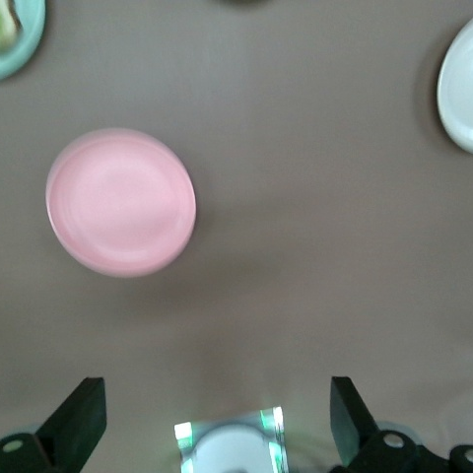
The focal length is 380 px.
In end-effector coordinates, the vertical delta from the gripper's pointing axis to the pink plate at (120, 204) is 80 mm up.
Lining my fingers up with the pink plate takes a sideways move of 166 mm left.
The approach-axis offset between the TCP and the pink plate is 390 mm.
